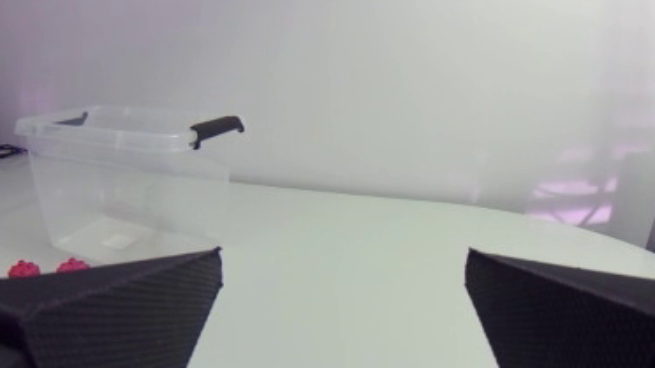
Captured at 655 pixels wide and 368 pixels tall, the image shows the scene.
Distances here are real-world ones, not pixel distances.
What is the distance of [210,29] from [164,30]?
114 millimetres

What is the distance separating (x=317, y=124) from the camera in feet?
2.618

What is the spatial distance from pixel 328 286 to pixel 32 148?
41.5 cm

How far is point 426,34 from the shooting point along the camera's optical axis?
0.721m

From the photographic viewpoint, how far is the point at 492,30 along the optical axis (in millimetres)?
700

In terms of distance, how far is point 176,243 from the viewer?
1.367 feet

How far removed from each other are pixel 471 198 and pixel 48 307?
828 mm

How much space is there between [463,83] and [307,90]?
1.024 ft

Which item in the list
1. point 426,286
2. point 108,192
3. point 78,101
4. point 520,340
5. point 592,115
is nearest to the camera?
point 520,340

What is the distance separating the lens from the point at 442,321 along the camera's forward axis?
0.399m

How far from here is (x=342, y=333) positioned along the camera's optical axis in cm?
37.8

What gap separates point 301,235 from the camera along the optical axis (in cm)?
60.0

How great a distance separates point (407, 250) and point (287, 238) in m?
0.175

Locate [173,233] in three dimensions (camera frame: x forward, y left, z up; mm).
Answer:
(409, 166, -55)

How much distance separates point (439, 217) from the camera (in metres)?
0.699

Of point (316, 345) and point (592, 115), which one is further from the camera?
point (592, 115)

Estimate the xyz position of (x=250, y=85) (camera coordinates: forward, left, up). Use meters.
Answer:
(0.793, 0.158, 0.200)

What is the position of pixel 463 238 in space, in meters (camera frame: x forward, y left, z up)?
(0.615, -0.218, -0.090)

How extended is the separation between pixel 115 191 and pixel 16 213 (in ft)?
1.137

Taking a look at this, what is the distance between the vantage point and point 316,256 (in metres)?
0.537

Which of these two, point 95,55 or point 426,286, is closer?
point 426,286

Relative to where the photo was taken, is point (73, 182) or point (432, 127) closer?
point (73, 182)

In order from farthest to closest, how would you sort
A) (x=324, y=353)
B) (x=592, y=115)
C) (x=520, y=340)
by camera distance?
(x=592, y=115), (x=324, y=353), (x=520, y=340)
